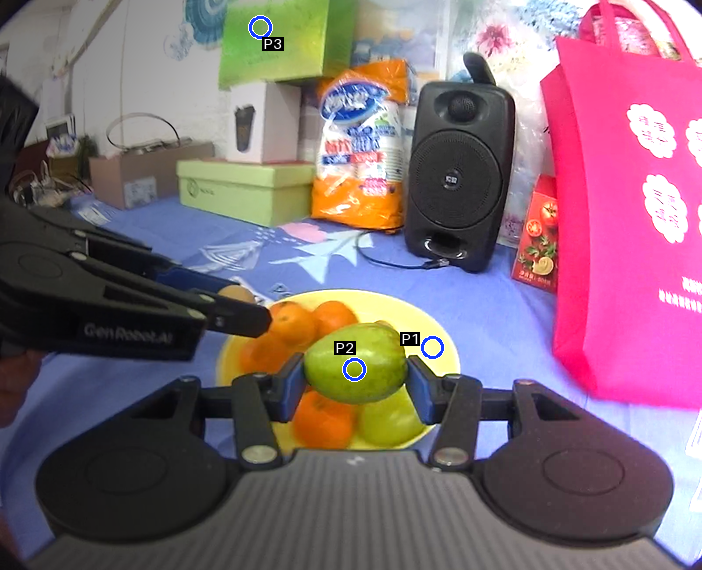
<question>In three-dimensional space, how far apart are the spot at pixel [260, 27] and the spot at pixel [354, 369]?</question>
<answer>Approx. 64.1 cm</answer>
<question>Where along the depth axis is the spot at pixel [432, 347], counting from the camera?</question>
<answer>Approx. 28.0 cm</answer>
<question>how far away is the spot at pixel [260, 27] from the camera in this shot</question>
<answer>Approx. 46.2 cm</answer>
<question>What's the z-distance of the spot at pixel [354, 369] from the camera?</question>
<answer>Approx. 12.2 cm</answer>
